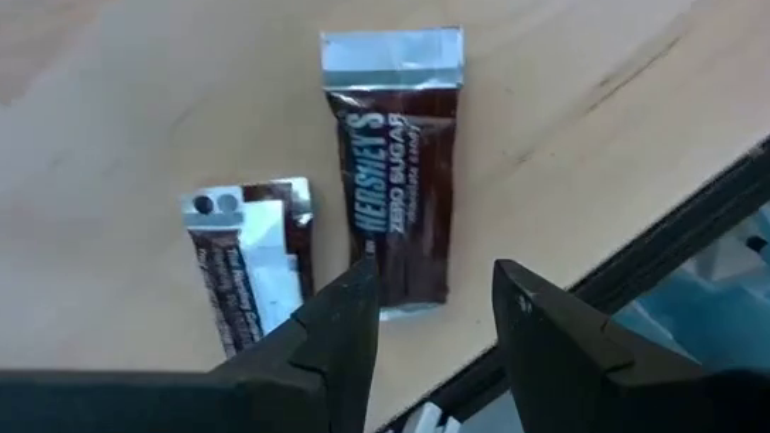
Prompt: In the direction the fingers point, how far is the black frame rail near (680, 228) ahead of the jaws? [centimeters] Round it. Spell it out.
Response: four centimetres

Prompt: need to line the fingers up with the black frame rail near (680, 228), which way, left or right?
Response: right

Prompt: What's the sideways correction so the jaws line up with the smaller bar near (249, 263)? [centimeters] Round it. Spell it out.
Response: left by five centimetres

